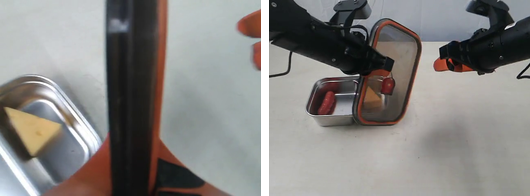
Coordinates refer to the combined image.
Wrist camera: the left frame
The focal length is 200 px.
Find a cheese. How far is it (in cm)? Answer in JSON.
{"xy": [33, 131], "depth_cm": 25.9}
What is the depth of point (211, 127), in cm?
37.4
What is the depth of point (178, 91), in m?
0.38
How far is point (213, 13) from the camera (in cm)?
48.9
